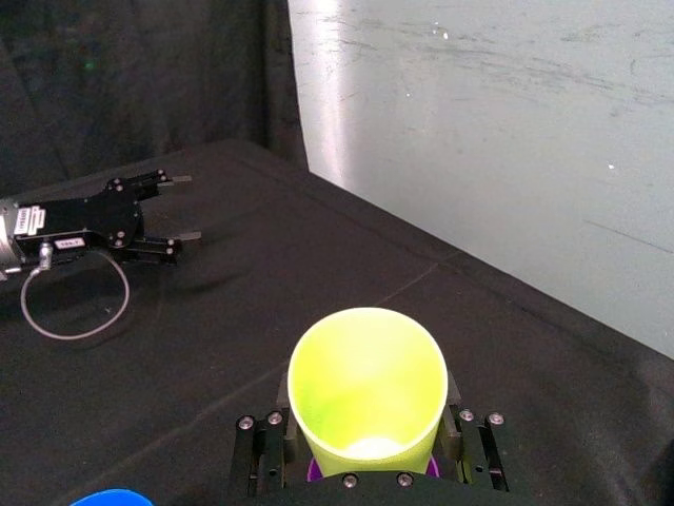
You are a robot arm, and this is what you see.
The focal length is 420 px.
Kindly provide the distance between the surface at (289, 304) and the surface at (480, 254).
About 52.3 centimetres apart.
camera to the surface at (94, 298) distance pls
Roughly 44.6 centimetres.
Quick one: depth of the surface at (289, 304)?
That's 42.8 centimetres.
Say the depth of the surface at (493, 103).
It's roughly 67.9 centimetres from the lens.
Say the depth of the surface at (477, 394).
32.9 centimetres from the camera.
What distance separates the surface at (279, 241) from the camera?
52.6 centimetres or so.
Please tell me whether the surface at (480, 254) or the surface at (607, 250) is farther from the camera.
Farther: the surface at (480, 254)
How far apart are the surface at (607, 250) and the surface at (94, 298) in real space, point to point?
Roughly 69.0 centimetres in a straight line.
